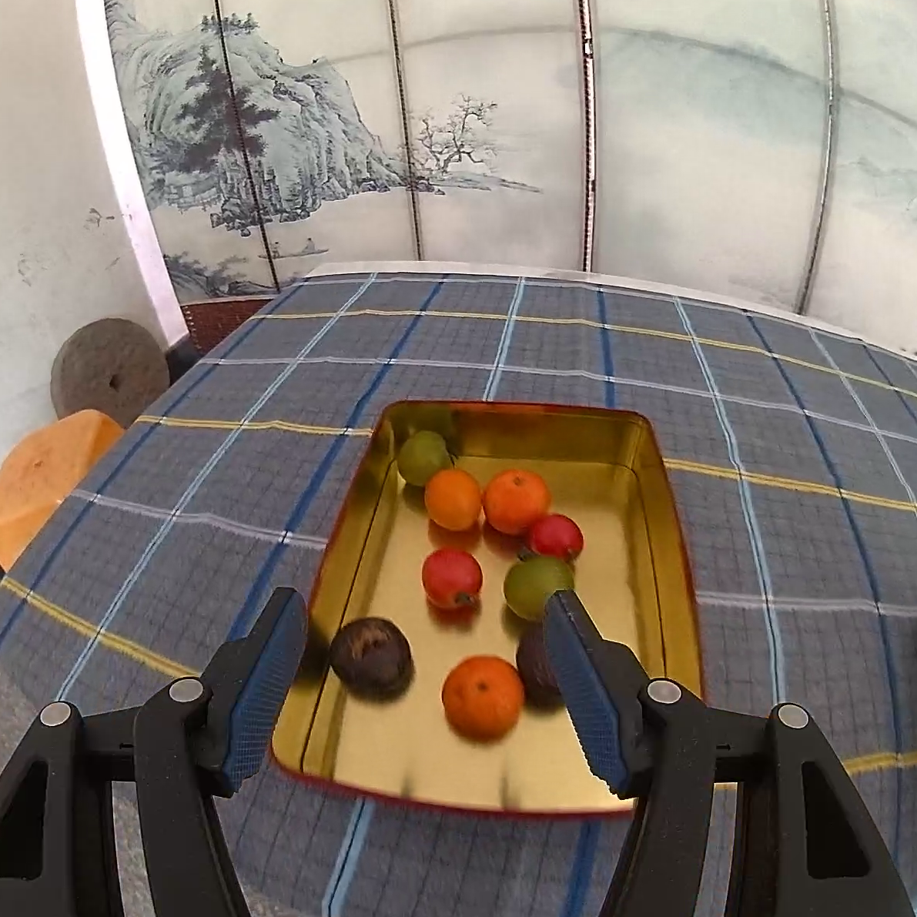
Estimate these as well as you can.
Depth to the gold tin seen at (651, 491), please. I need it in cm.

The gold tin seen at (651, 491) sits about 26 cm away.

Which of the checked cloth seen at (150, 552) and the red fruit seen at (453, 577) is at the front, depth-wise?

The red fruit.

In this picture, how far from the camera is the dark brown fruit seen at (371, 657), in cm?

21 cm, roughly.

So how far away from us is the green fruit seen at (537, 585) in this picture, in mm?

224 mm, roughly.

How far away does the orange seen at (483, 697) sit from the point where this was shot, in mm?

The camera is 188 mm from the orange seen at (483, 697).

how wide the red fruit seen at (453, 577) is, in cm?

3 cm or so.

